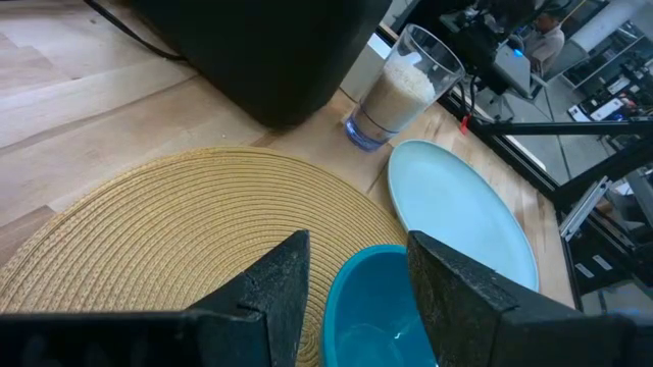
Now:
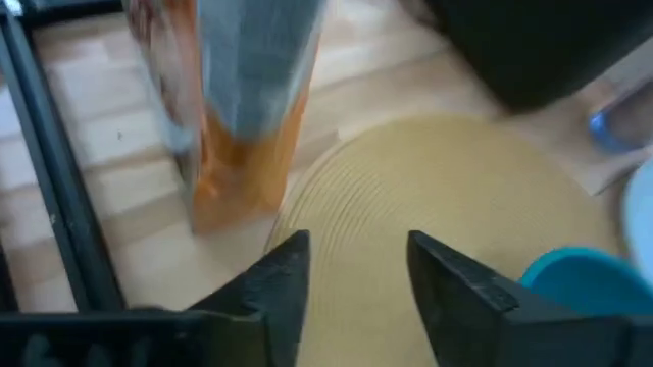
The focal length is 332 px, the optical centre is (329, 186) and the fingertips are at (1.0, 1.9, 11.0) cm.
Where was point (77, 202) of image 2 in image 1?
out of view
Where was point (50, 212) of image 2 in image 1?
out of view
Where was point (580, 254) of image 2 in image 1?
[374, 252]
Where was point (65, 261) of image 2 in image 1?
out of view
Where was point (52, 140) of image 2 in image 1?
out of view
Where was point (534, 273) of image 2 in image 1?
[341, 280]
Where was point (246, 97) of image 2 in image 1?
out of view
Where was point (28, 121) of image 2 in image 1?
out of view
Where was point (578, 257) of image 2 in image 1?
[373, 256]
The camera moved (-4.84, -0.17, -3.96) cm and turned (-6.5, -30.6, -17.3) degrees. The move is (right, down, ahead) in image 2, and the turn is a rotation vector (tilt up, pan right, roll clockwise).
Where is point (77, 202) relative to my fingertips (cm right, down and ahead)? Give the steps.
Same point in image 1: out of view, so can't triangulate
Depth by eye ≈ 22.3 cm
Right of the camera ≈ -17.2 cm
Down from the camera ≈ 1.1 cm
From the fingertips = (right, down, depth) - fingertips = (-17.2, 1.1, 22.3) - (1.0, 1.9, 11.0) = (-18.2, -0.8, 11.3) cm
Would closing now pinch that exact spot? no
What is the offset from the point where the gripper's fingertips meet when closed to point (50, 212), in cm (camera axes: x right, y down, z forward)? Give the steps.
Same point in image 1: out of view, so can't triangulate
Depth by eye ≈ 21.9 cm
Right of the camera ≈ -18.7 cm
Down from the camera ≈ 1.7 cm
From the fingertips = (right, down, depth) - fingertips = (-18.7, 1.7, 21.9) - (1.0, 1.9, 11.0) = (-19.7, -0.2, 10.9) cm
Would closing now pinch that exact spot? no
